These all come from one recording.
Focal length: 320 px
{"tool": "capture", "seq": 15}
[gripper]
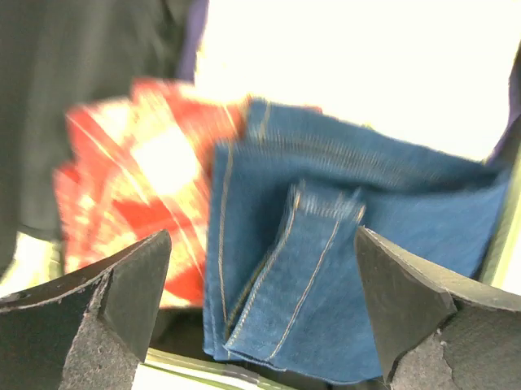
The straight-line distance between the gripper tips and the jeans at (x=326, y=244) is 4.3 inches.
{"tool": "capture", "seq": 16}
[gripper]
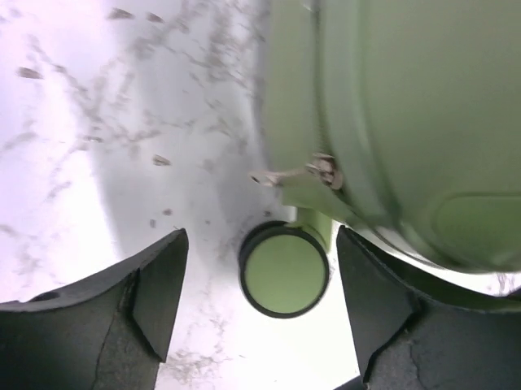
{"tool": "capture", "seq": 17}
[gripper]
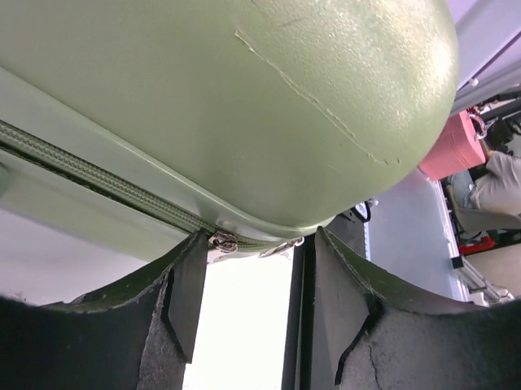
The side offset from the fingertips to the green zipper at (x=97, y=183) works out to 2.6 inches left.
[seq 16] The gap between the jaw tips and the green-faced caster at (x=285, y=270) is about 1.7 inches.
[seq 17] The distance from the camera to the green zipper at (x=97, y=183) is 5.0 inches.
